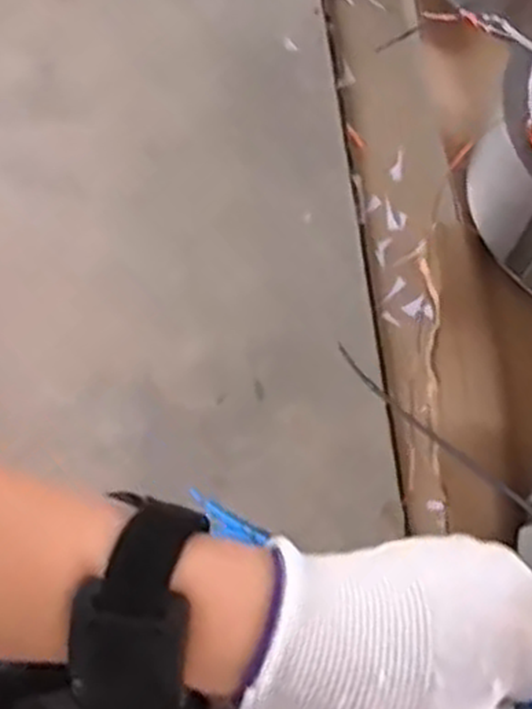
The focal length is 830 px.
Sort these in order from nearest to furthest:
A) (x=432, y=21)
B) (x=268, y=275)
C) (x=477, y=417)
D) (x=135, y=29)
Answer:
(x=477, y=417) < (x=432, y=21) < (x=268, y=275) < (x=135, y=29)

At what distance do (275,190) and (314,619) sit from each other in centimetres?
130.5

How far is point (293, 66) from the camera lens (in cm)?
153.2

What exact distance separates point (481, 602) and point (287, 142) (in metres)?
1.333

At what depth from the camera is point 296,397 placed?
135.3 centimetres

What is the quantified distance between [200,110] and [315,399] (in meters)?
0.628

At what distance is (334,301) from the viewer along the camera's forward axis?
1.396 meters

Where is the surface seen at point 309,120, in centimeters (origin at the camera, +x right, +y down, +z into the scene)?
(8.2, -44.1, 151.7)

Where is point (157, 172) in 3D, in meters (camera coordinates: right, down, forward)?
(-0.210, -0.351, 1.569)

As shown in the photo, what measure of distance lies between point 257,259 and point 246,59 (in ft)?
1.359

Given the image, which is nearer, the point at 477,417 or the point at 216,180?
the point at 477,417

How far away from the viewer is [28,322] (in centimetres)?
155.3

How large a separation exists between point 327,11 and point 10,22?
699 millimetres

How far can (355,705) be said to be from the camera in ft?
0.887

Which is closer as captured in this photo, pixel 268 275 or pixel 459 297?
pixel 459 297

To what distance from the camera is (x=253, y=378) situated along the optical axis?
1401 mm

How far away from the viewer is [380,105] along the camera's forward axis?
1.259 meters

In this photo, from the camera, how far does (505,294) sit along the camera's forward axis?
1.676ft

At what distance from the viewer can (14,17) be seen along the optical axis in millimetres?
1619

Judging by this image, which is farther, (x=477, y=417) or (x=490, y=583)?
(x=477, y=417)

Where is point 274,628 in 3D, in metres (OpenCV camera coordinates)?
(0.002, 0.080, 0.271)

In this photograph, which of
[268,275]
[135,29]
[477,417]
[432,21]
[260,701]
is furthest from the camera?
[135,29]

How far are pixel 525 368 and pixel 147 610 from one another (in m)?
0.302
